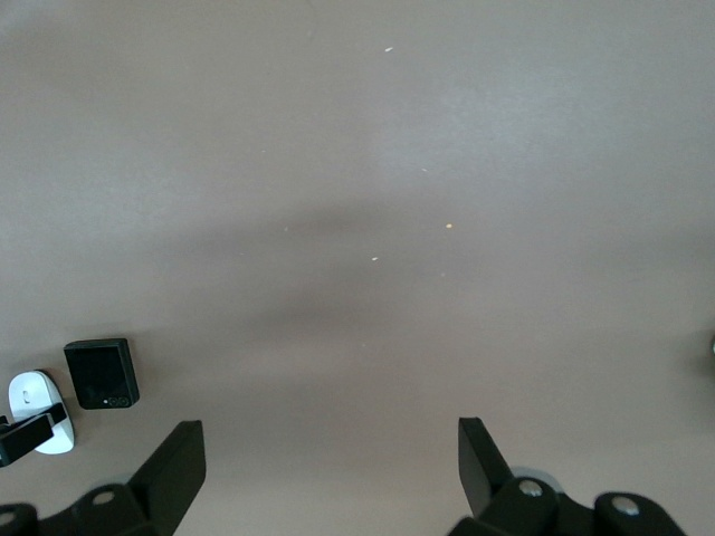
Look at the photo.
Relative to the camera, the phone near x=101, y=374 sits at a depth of 50.0 cm.
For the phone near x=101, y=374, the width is 7.5 cm.
